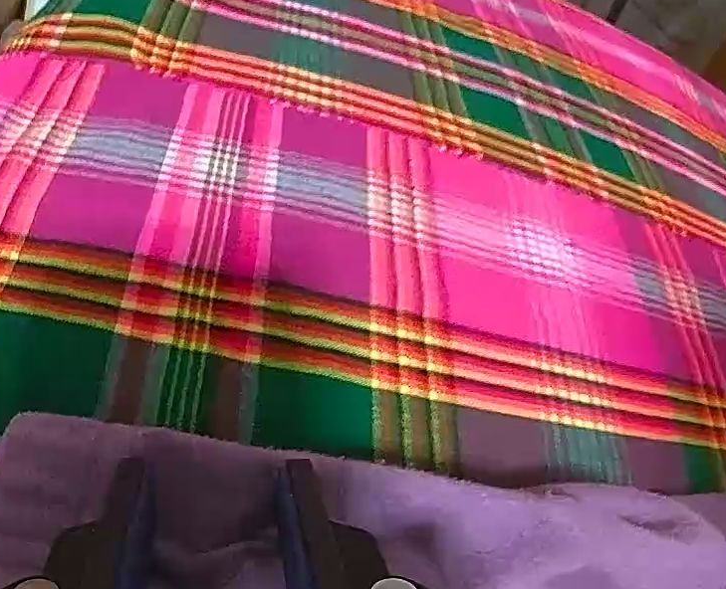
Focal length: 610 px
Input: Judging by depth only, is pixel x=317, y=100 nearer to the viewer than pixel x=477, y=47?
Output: Yes
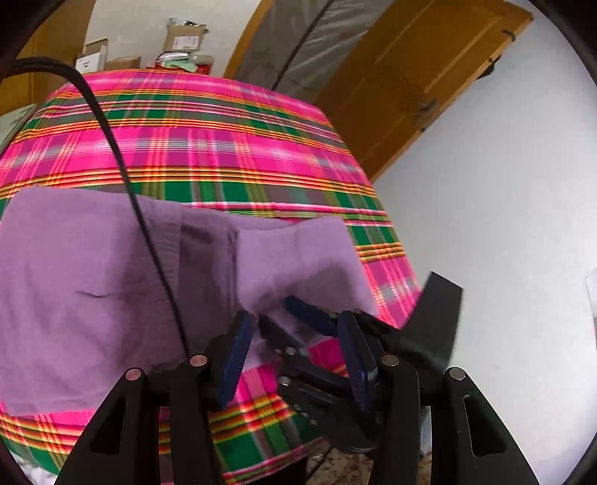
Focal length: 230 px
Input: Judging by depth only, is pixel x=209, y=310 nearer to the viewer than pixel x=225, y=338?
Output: No
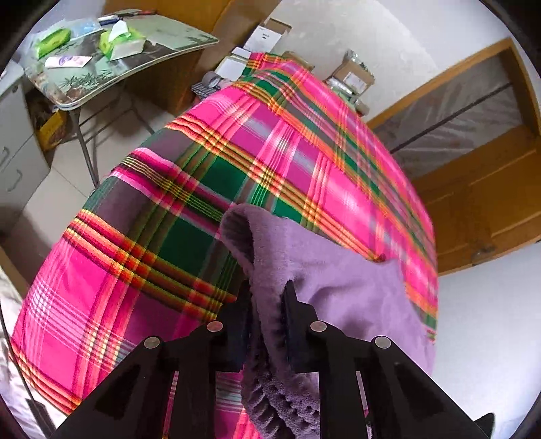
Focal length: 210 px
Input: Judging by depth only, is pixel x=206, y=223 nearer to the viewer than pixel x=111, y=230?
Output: No
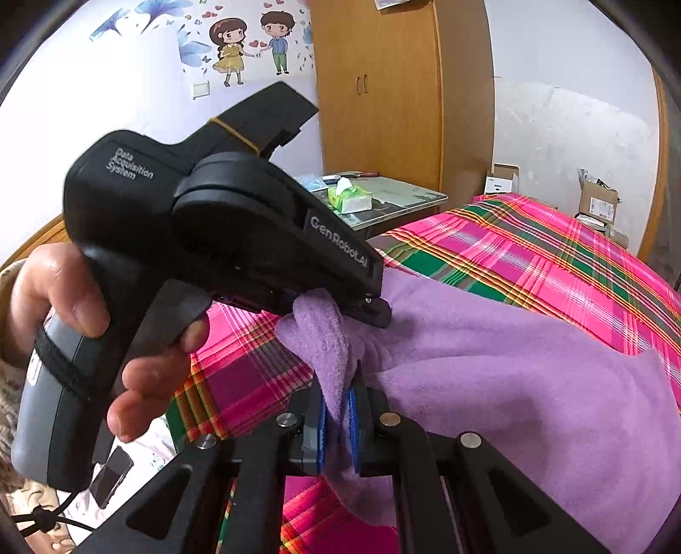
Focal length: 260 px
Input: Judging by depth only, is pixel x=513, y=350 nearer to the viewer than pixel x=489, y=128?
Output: Yes
